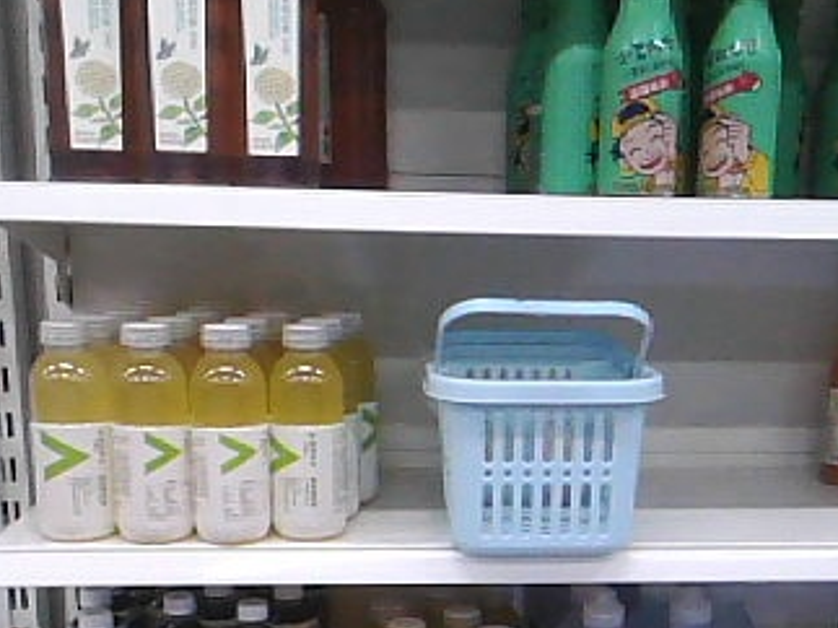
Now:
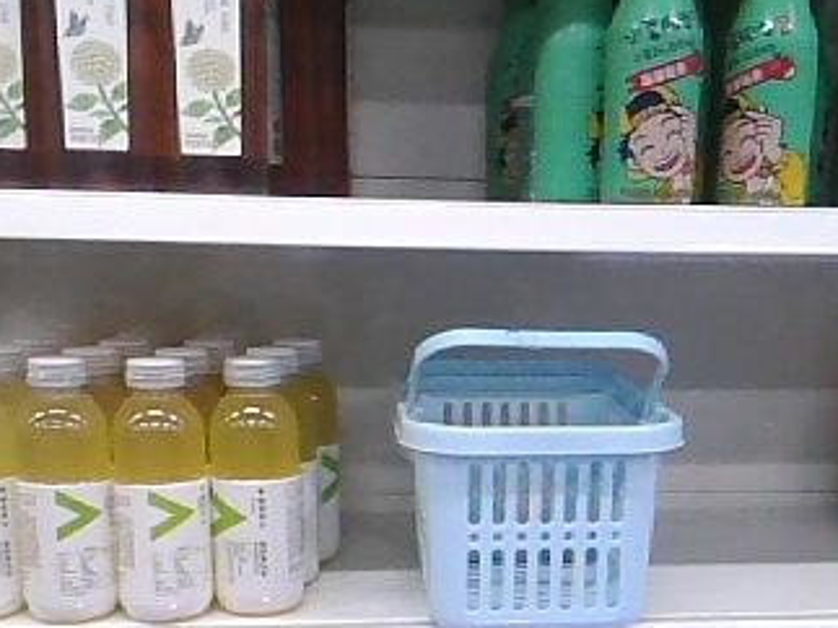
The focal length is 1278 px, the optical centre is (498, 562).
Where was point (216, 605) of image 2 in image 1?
[274, 531]
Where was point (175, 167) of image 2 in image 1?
[244, 165]
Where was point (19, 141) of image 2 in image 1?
[117, 144]
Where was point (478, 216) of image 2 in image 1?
[493, 206]
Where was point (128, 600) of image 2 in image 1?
[202, 525]
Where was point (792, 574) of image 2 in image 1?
[765, 516]
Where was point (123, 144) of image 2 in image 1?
[202, 146]
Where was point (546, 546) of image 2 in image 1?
[547, 481]
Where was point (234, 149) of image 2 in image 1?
[293, 150]
